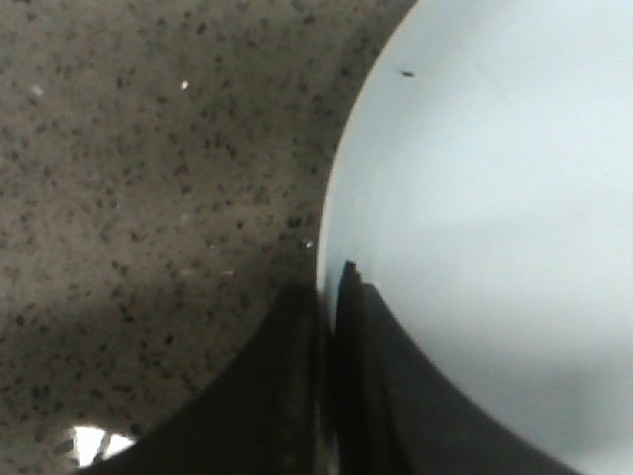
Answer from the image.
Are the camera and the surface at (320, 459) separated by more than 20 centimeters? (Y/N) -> N
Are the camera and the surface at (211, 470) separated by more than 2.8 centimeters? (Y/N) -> Y
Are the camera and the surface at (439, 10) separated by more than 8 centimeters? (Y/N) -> Y
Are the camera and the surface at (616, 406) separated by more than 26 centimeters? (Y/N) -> N
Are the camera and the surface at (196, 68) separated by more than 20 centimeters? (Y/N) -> N
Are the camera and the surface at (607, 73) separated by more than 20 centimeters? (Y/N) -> N
